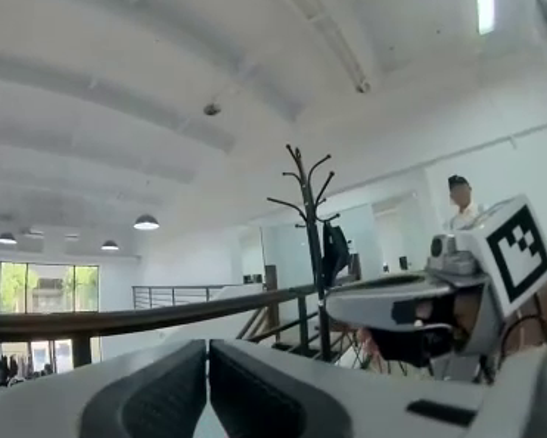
From the viewpoint of this photo, the surface at [49, 50] is 4.6 feet away.
The real-world distance between the surface at [49, 50] and the surface at [347, 154] is approximately 13.9 feet.
The distance from the camera to the surface at [314, 67] is 9.4 feet.
Looking at the surface at [168, 40] and the surface at [347, 154], the camera sits closer to the surface at [168, 40].
Looking through the camera, the surface at [115, 183] is about 14.0 feet away.
Relative to the camera, the surface at [215, 21] sits at a depth of 6.5 feet.
